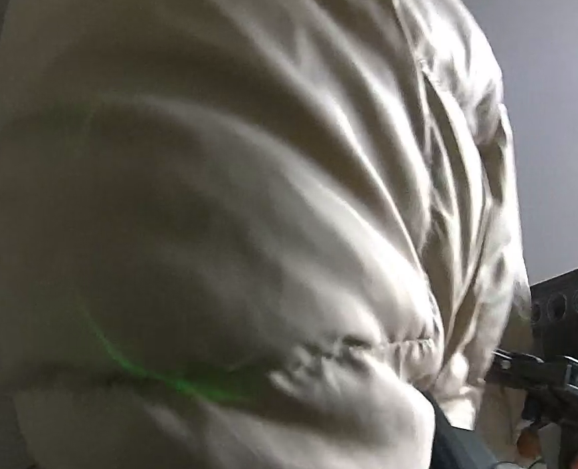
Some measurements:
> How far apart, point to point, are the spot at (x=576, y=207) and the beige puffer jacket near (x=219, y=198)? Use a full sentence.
The spot at (x=576, y=207) and the beige puffer jacket near (x=219, y=198) are 108.9 centimetres apart.
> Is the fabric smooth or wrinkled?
Wrinkled and puffy
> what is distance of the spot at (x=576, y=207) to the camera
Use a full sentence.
The distance from the camera to the spot at (x=576, y=207) is 86.0 centimetres.
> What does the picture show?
A close-up of a shiny beige padded garment fills most of the view, with dark equipment at the right edge against a grey wall.
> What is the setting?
Indoors, near a plain grey wall
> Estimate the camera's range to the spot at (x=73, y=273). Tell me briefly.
The depth of the spot at (x=73, y=273) is 6.2 centimetres.
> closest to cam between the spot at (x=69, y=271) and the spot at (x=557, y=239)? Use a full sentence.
Looking at the spot at (x=69, y=271) and the spot at (x=557, y=239), what sits nearer the lens is the spot at (x=69, y=271).
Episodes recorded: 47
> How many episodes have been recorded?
47 episodes have been recorded.
